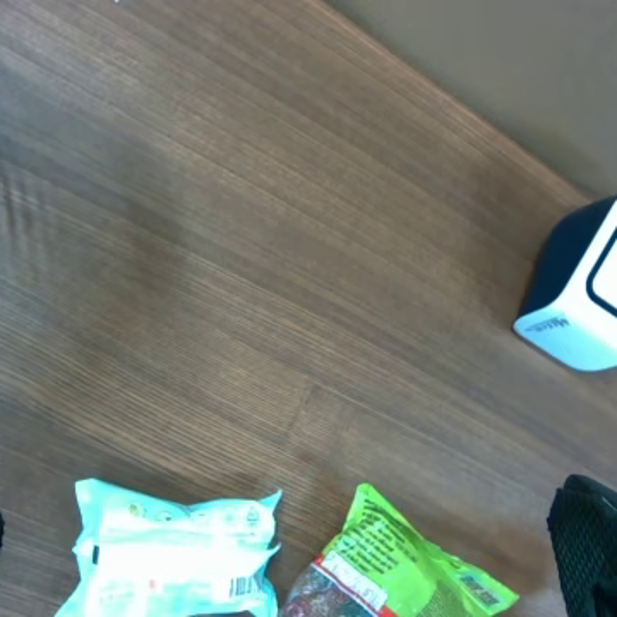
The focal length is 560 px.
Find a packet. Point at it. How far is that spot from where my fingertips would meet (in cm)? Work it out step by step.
Where the fingertips would meet: at (274, 507), depth ≈ 9.5 cm
Packet: at (172, 557), depth ≈ 31.1 cm
Forward = object depth - fingertip depth = 31.1 - 9.5 = 21.6 cm
Right of the fingertips ≈ -5.9 cm
Down from the fingertips ≈ 10.5 cm
Total distance = √(forward² + right² + down²) = √(21.6² + (-5.9)² + 10.5²) = 24.7 cm
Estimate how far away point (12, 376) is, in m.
0.333
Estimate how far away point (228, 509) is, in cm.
32.8
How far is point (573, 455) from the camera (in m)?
0.454
